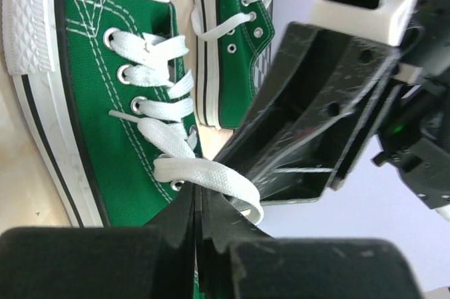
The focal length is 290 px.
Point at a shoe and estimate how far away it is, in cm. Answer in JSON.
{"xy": [94, 46], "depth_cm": 12.3}
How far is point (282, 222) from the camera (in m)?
0.77
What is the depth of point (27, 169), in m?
0.14
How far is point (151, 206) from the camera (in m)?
0.17
